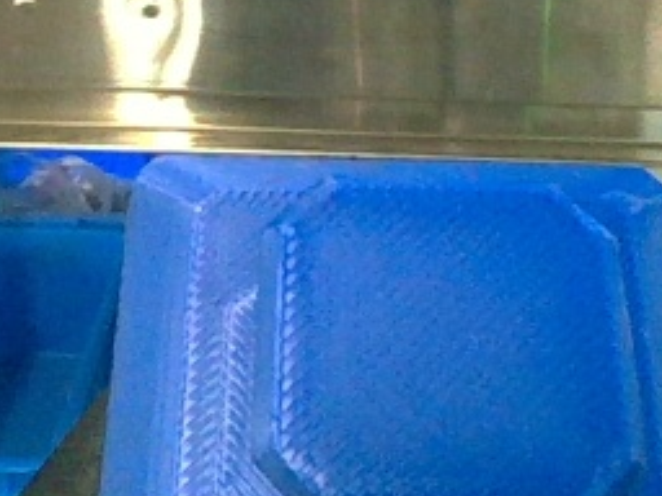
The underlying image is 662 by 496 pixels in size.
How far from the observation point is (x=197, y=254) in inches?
2.71

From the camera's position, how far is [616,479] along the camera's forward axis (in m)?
0.064

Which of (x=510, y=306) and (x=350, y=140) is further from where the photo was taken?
(x=350, y=140)

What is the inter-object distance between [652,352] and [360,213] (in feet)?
0.069

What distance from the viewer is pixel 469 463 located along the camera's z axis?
0.062 meters

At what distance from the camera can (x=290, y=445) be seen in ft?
0.208

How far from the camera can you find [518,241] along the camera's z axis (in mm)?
71

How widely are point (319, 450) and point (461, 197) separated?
20 mm

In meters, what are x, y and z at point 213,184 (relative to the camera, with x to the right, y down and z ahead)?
(-0.008, -0.004, 0.072)

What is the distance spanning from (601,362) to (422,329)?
0.012 m

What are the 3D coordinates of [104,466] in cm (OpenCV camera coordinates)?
(-1.5, 1.5, 7.1)

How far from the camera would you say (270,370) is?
0.066 metres

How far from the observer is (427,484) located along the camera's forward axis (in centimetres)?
6.2

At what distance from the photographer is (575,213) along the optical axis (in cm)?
7.3

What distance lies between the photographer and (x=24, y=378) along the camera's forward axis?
44.76 inches

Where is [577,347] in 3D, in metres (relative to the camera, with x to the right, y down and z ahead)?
(0.016, 0.006, 0.067)

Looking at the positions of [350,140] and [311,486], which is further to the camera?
[350,140]

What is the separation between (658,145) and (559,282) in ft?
1.529

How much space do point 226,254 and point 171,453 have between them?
1.3 cm
